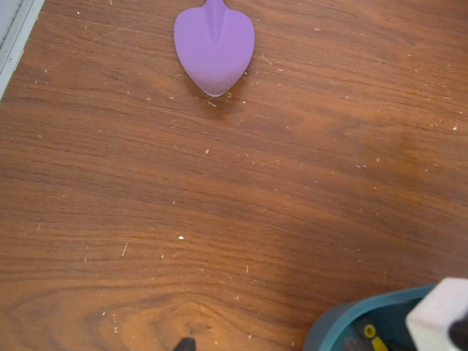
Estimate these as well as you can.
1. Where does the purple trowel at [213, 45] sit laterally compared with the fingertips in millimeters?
49 mm to the left
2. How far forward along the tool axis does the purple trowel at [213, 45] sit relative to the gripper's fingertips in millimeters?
211 mm
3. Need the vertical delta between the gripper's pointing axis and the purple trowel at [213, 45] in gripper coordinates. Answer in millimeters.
92 mm up
